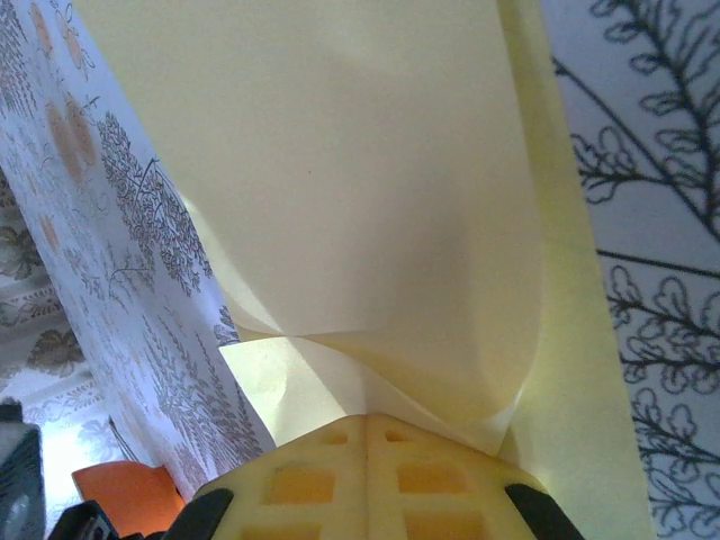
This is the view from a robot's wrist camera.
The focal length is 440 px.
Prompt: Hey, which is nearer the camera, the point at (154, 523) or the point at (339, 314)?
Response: the point at (339, 314)

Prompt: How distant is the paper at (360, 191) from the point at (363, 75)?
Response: 1.7 cm

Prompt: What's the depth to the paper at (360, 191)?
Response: 7.1 cm

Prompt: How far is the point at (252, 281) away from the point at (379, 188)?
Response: 5.4 cm

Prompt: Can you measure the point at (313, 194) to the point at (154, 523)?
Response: 34.5 cm

